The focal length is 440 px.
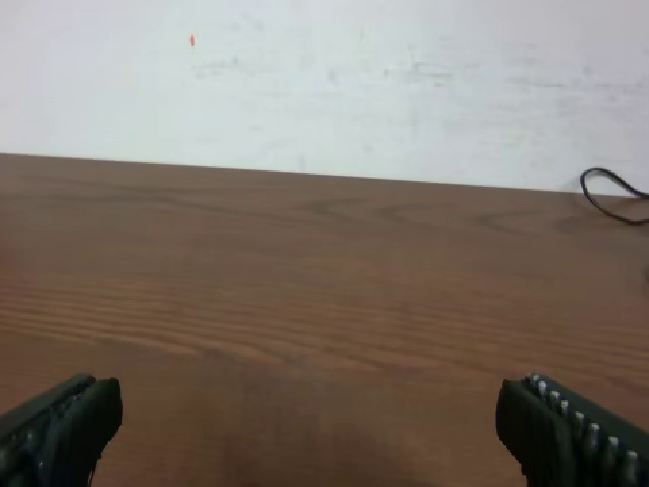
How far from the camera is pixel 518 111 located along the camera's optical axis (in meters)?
0.561

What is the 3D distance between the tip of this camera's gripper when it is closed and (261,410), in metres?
0.209

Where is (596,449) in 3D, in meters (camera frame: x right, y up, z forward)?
(0.041, -0.031, 0.067)

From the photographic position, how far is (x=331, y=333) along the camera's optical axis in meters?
0.352

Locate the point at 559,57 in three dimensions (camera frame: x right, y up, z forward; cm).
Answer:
(27.9, 22.2, 52.6)

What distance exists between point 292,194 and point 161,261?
0.202 meters

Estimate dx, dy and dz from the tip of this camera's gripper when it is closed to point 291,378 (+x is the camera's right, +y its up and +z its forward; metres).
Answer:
(-0.020, -0.061, 0.215)

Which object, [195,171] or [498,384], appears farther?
[195,171]

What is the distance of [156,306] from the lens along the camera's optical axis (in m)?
0.367

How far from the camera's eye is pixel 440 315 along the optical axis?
0.377 metres

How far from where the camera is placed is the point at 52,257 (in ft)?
1.376

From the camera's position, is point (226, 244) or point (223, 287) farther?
point (226, 244)

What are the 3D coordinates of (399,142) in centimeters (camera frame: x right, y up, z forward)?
(10.0, 13.5, 59.3)

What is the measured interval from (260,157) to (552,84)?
1.262ft

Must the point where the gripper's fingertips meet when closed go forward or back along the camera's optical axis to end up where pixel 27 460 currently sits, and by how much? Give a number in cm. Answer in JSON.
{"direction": "back", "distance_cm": 3.2}

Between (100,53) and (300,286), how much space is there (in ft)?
1.387

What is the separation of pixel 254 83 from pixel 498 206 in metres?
0.350

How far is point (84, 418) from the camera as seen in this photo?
7.8 cm

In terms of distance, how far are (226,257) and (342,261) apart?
0.116m

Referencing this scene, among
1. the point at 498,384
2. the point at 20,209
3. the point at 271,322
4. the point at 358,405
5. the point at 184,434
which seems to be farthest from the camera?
the point at 20,209

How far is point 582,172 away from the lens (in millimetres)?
597

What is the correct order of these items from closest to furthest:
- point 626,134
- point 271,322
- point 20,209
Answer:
1. point 271,322
2. point 20,209
3. point 626,134

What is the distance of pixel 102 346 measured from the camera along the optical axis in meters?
0.325

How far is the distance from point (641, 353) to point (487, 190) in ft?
0.984

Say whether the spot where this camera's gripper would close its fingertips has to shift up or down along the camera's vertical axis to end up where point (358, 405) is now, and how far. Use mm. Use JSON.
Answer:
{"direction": "down", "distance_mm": 74}

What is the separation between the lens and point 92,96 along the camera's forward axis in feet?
1.928

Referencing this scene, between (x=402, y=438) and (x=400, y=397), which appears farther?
(x=400, y=397)
